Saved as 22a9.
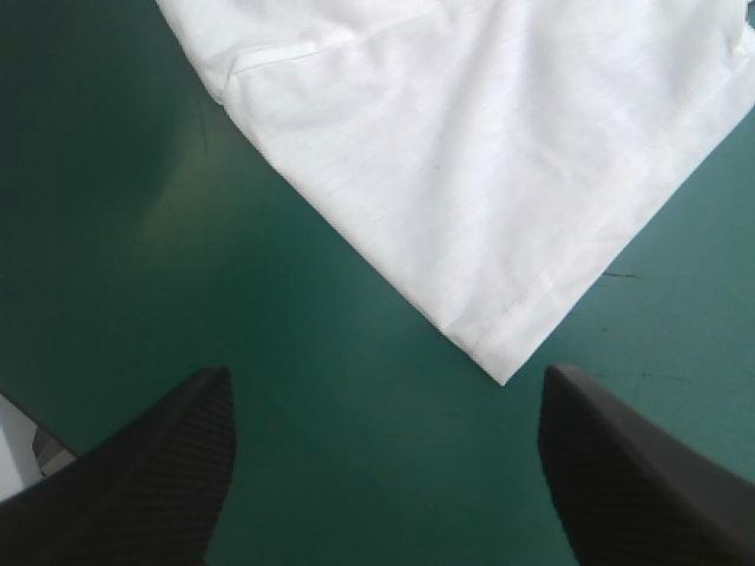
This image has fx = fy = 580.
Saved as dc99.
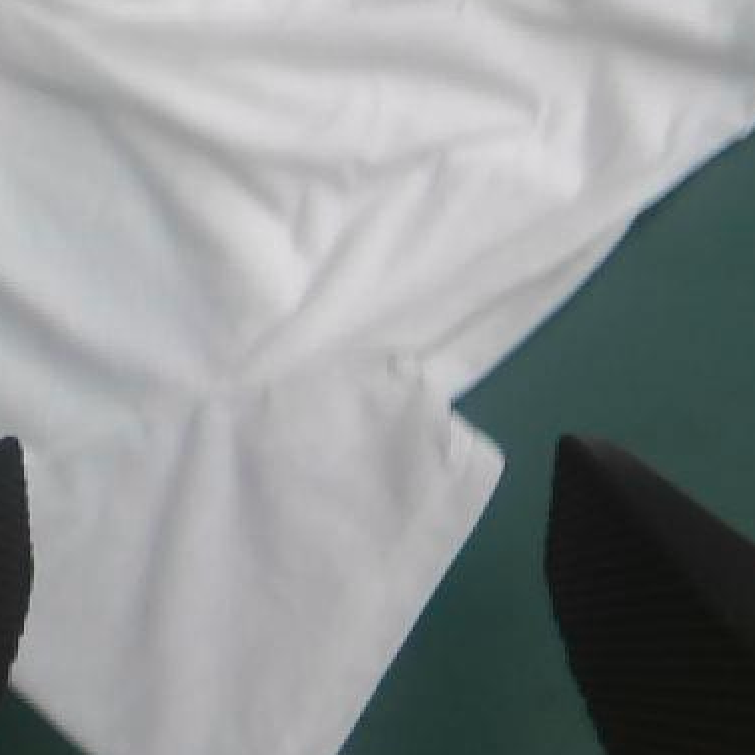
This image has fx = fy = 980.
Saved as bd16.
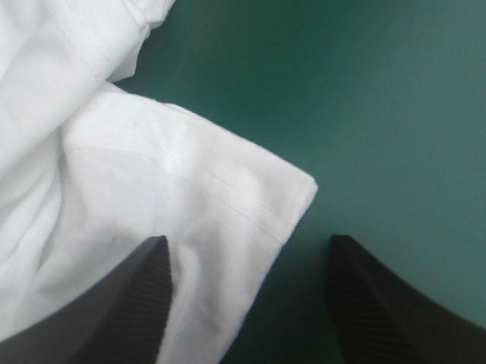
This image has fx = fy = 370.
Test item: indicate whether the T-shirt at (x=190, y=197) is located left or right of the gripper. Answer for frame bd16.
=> Left!
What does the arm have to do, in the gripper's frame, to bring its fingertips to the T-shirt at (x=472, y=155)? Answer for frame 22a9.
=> You'd move 1.7 in to the right, 0.8 in up and 6.8 in forward.
